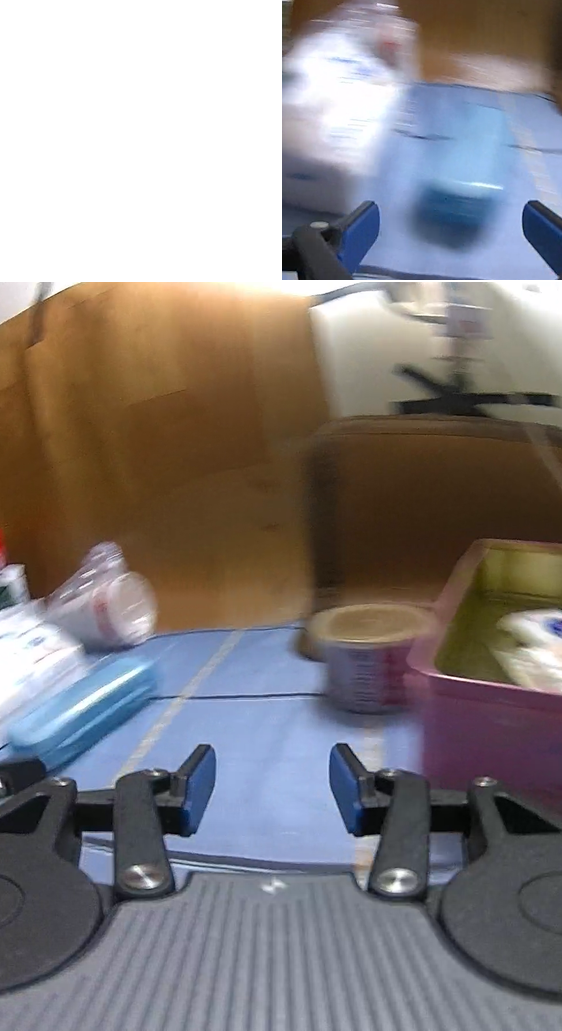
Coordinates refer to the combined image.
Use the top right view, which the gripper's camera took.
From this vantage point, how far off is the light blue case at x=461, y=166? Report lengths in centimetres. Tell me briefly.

About 20.8 cm.

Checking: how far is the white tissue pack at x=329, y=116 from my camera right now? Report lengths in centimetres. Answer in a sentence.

Its depth is about 20.7 cm.

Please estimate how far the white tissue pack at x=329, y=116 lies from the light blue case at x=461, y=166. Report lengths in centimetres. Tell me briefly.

Estimated: 8.8 cm.

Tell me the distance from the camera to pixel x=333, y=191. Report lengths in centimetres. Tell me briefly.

About 19.7 cm.

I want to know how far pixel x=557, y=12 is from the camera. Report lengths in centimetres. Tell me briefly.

Roughly 46.5 cm.

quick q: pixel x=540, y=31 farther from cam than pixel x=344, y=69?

Yes.

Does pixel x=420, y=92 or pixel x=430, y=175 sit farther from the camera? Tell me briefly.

Pixel x=420, y=92.

